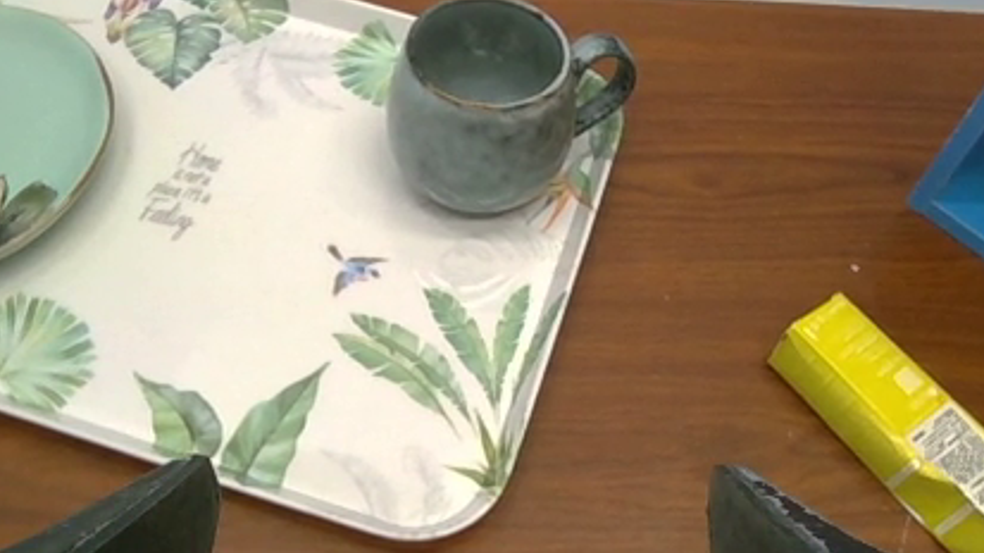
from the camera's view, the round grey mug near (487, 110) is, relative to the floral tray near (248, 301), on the right.
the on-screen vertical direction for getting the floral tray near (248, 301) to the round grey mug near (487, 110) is up
